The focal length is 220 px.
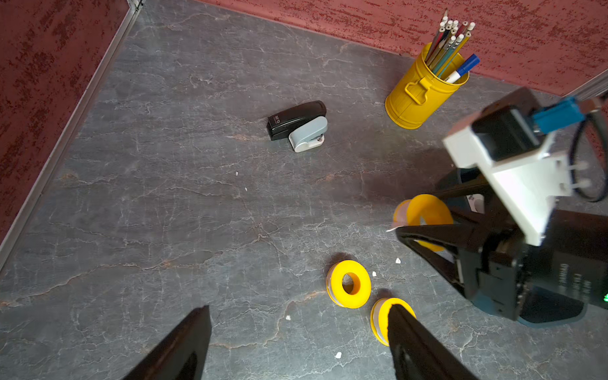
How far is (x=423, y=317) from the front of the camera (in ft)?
1.110

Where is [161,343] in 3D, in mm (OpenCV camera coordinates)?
(-47, 47, 71)

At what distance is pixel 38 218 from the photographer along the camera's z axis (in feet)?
0.884

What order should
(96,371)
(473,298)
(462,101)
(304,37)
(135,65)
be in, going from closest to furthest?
(473,298), (96,371), (135,65), (304,37), (462,101)

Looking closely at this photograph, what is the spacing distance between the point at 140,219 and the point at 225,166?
0.440ft

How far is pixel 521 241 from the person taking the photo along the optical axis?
16.2 centimetres

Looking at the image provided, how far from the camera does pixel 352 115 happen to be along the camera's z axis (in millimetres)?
454

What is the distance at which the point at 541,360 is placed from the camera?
35.6 cm

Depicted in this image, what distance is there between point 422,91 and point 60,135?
0.616 m

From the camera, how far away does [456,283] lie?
209 mm

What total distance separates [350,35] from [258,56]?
0.836ft

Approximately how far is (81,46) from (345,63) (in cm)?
49.8

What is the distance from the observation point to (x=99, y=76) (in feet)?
1.343

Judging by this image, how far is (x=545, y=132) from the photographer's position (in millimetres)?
142

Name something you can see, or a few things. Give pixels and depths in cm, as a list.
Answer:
- table (188, 200): 32.0 cm

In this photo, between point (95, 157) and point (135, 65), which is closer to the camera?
point (95, 157)

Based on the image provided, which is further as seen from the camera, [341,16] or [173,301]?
[341,16]

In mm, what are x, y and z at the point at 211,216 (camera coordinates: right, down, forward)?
(-134, 37, 319)
